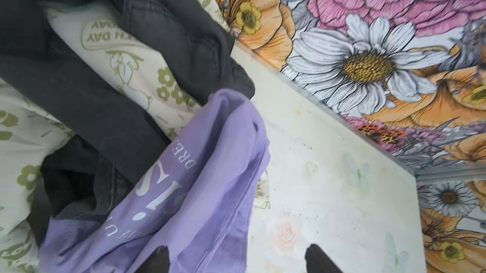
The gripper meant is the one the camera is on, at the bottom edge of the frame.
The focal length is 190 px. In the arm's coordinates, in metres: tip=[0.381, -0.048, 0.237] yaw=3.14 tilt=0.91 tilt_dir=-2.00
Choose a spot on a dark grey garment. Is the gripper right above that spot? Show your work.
Dark grey garment: pixel (165, 18)
Spot straight below the gripper: (187, 241)
Gap right in the picture ~ -0.043 m
Gap up in the picture ~ 0.187 m
Picture right, in the arm's axes = (cos(yaw), sin(yaw)) = (cos(3.14), sin(3.14)) = (-1.000, 0.002)
Picture up, in the arm's axes = (-sin(yaw), cos(yaw)) = (-0.002, -1.000)
Move = gap right * picture right + gap up * picture up = -0.043 * (-1.000, 0.002) + 0.187 * (-0.002, -1.000) = (0.043, -0.187) m
Goal = tip + move = (0.381, -0.048) + (0.043, -0.187) = (0.424, -0.235) m
Distance to move = sqrt(0.043**2 + (-0.187)**2) = 0.192 m
Lined up (within 0.02 m)? 0.192 >= 0.02, so no
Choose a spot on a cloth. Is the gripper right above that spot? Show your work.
Cloth: pixel (187, 208)
Spot straight below the gripper: (187, 241)
Gap right in the picture ~ -0.007 m
Gap up in the picture ~ 0.025 m
Picture right, in the arm's axes = (cos(yaw), sin(yaw)) = (cos(3.14), sin(3.14)) = (-1.000, 0.002)
Picture up, in the arm's axes = (-sin(yaw), cos(yaw)) = (-0.002, -1.000)
Move = gap right * picture right + gap up * picture up = -0.007 * (-1.000, 0.002) + 0.025 * (-0.002, -1.000) = (0.007, -0.025) m
Goal = tip + move = (0.381, -0.048) + (0.007, -0.025) = (0.388, -0.073) m
Distance to move = sqrt(0.007**2 + (-0.025)**2) = 0.026 m
Lined up (within 0.02 m)? 0.026 >= 0.02, so no
